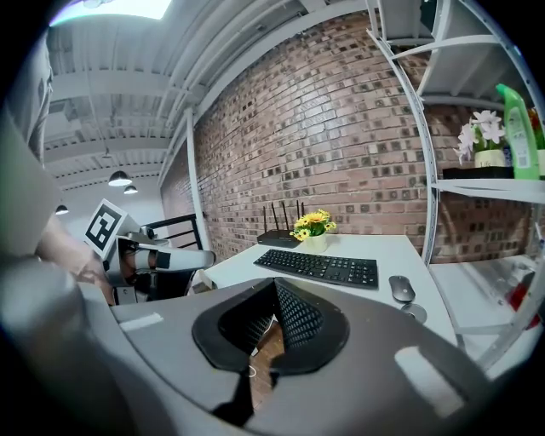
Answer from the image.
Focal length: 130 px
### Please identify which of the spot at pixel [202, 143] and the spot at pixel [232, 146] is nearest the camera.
spot at pixel [232, 146]

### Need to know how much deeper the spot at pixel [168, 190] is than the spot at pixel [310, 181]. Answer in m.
2.70

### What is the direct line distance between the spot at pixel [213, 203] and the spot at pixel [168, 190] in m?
3.30

